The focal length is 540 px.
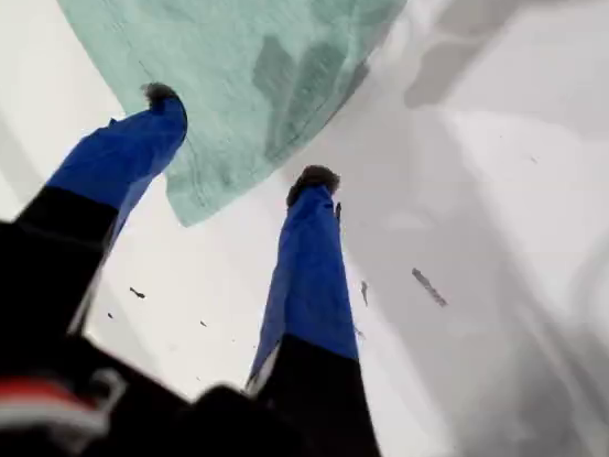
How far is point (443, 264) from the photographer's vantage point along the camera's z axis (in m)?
0.169

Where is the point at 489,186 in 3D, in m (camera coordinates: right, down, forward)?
(0.052, -0.012, 0.154)

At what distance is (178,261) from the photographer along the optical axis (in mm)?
246

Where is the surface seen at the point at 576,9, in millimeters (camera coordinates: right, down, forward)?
(64, -51, 128)

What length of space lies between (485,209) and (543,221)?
15mm

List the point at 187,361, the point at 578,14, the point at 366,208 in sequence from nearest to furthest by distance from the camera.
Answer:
the point at 578,14 → the point at 366,208 → the point at 187,361

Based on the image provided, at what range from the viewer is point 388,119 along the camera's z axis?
16.3 cm

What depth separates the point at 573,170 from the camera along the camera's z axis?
14.1 centimetres

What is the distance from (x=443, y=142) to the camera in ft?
0.513

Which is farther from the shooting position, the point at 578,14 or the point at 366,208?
the point at 366,208

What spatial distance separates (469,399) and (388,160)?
0.083 m

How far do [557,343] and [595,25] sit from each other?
0.086m

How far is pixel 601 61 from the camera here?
5.08 inches

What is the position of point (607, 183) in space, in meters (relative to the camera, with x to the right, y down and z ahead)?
(0.075, -0.011, 0.137)

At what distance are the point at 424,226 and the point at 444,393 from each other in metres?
0.059

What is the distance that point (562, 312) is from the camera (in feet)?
0.506

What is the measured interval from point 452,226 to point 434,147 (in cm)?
2.5

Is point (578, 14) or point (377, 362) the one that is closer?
point (578, 14)

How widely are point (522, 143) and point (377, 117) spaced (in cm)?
4.2

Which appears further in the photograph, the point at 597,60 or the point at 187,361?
the point at 187,361

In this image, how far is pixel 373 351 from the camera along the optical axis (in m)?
0.196

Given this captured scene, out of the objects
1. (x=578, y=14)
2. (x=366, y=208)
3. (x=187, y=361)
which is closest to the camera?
(x=578, y=14)

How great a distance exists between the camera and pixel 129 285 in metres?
0.274
